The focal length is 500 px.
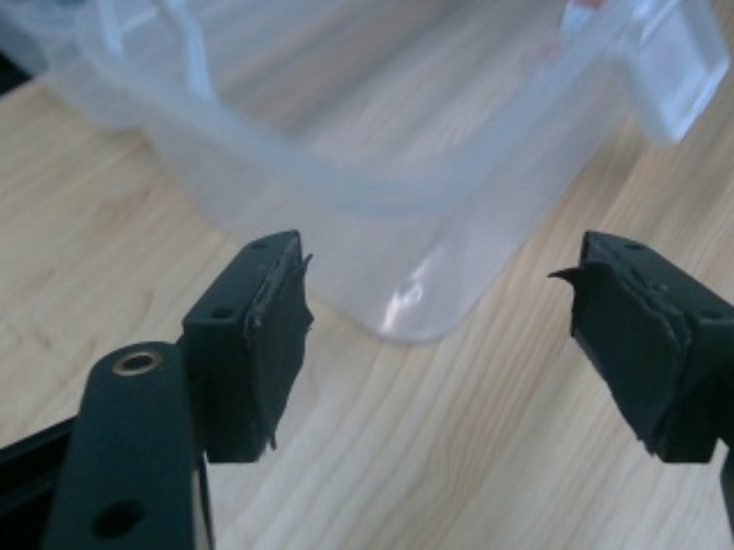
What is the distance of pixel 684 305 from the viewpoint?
0.07 m

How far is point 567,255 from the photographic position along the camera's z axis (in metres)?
0.23

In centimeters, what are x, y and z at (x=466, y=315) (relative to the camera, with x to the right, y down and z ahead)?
(4.5, 1.8, 22.3)

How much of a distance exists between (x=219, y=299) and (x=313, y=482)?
0.13m

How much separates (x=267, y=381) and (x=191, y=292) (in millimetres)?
185

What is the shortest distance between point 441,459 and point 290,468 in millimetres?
59

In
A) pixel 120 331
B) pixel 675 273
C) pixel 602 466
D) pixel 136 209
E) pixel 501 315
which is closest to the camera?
pixel 675 273

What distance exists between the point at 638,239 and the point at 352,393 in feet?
0.51

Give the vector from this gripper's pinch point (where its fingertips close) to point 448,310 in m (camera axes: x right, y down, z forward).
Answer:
(0.019, 0.014, 0.115)

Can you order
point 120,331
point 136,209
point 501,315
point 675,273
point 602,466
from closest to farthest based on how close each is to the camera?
1. point 675,273
2. point 602,466
3. point 501,315
4. point 120,331
5. point 136,209

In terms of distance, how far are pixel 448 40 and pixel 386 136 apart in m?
0.11

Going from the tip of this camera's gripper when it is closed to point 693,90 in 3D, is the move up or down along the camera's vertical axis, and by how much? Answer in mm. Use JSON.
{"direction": "up", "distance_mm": 82}

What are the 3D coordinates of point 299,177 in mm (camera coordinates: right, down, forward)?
(-21, -31, 161)

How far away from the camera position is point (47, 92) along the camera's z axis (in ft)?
1.26

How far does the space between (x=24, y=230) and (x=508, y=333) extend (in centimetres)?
27.4

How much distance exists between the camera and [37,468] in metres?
0.07

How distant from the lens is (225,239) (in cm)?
27.0

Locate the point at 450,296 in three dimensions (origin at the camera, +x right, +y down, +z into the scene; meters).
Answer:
(0.039, 0.010, 0.229)

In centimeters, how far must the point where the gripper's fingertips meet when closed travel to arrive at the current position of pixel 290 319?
3.7

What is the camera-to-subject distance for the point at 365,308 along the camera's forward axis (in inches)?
9.13

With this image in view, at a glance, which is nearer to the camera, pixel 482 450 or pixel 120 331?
pixel 482 450

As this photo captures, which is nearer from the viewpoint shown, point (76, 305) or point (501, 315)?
point (501, 315)

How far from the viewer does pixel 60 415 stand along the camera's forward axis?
0.22 meters

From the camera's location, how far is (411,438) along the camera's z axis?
0.638ft

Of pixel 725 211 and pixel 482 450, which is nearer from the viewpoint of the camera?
pixel 482 450

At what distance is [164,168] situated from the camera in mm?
313

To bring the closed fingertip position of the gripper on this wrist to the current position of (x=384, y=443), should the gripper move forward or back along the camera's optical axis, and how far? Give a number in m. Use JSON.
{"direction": "forward", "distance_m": 0.084}
